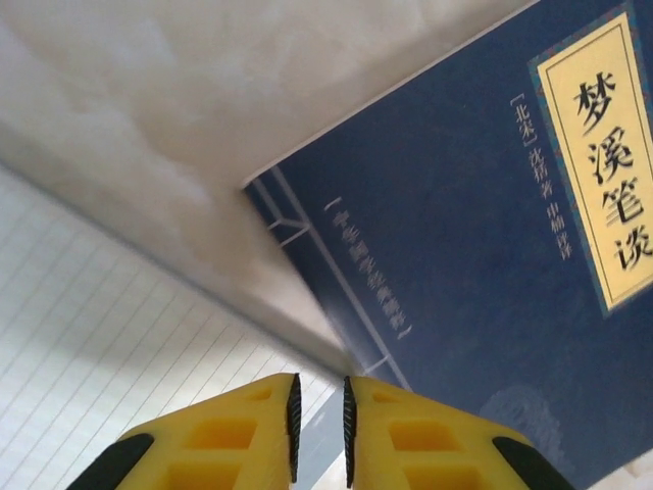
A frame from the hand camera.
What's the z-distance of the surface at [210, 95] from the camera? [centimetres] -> 9.8 cm.
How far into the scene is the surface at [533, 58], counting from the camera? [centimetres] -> 10.8 cm.
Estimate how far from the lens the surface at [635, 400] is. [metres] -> 0.159 m.
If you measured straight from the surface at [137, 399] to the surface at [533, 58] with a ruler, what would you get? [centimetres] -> 14.5 cm.
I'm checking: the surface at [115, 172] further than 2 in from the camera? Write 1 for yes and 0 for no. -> 1
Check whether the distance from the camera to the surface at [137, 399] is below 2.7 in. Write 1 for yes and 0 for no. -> 0
